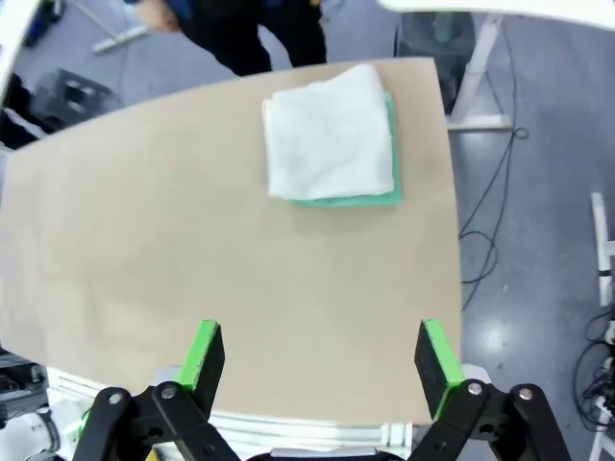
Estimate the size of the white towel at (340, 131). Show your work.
True span ≈ 18.2 cm
Opposite edges: (265, 137), (388, 128)
Span in the image = √((388 - 265)² + (137 - 128)²) = 123 px
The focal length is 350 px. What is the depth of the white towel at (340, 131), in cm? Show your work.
Depth = focal length × true span / span in the image = 350 × 18.2 / 123 = 51.8 cm
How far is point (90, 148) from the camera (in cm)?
66.4
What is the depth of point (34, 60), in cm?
213.7
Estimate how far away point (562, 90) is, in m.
1.239
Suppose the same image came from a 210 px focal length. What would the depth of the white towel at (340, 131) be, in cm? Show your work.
Depth = focal length × true span / span in the image = 210 × 18.2 / 123 = 31.1 cm
